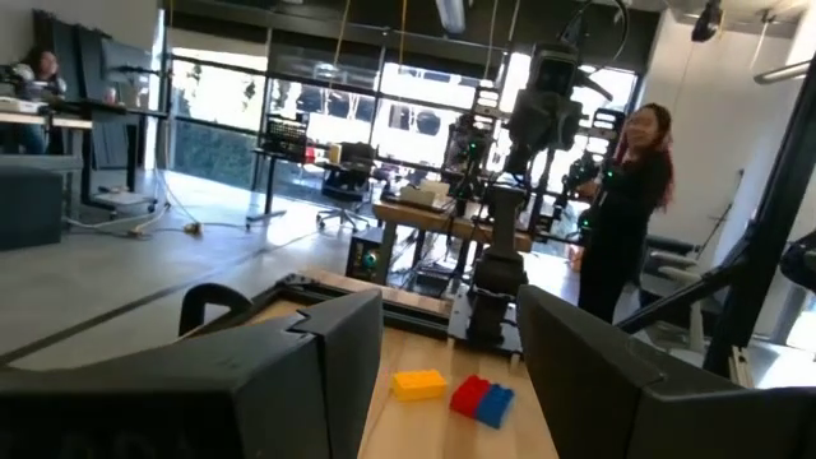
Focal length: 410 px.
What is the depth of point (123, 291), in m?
2.318
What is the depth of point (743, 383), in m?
0.581
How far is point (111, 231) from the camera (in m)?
3.137
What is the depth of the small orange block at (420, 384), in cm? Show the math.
True size ≈ 6.7 cm
Edge pixels: (393, 387), (445, 382)
Apparent size = sqrt((445 - 393)^2 + (387 - 382)^2) = 52 px
Depth = focal length * true size / apparent size = 410 * 6.7 / 52 = 52.8 cm
